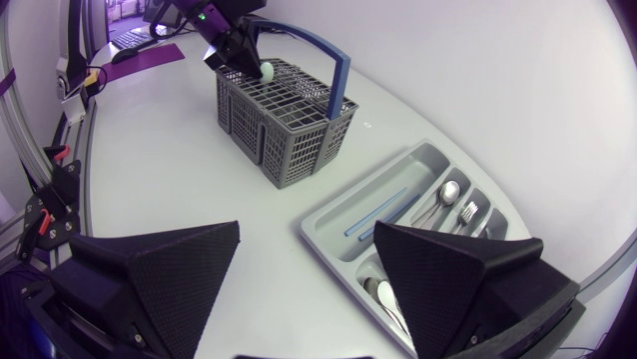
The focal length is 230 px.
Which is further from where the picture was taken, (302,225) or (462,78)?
(462,78)

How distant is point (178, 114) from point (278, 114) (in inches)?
11.24

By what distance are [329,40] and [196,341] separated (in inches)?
39.71

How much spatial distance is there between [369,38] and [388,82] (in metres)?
0.181

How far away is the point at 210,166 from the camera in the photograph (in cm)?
35.0

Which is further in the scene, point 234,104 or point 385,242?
point 234,104

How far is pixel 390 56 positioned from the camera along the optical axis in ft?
2.216

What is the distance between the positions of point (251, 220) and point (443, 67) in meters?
0.669

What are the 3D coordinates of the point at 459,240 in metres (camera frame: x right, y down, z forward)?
(0.047, 0.021, 0.064)

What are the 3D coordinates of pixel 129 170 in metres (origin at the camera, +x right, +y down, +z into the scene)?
(-0.330, -0.011, 0.296)

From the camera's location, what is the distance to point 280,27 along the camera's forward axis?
0.280 meters

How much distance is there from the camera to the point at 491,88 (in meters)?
0.468

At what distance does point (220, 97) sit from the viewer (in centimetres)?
36.8

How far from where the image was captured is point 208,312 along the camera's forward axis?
7.6 centimetres

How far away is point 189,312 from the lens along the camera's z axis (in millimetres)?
61

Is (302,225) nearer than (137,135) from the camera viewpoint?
Yes

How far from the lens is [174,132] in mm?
380
